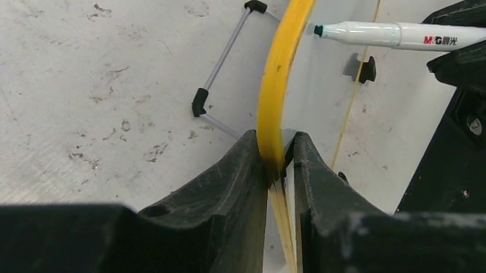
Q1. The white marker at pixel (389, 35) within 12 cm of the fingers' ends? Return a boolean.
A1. true

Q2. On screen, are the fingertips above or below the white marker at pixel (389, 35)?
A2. below

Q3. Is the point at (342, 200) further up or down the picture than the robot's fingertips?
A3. down

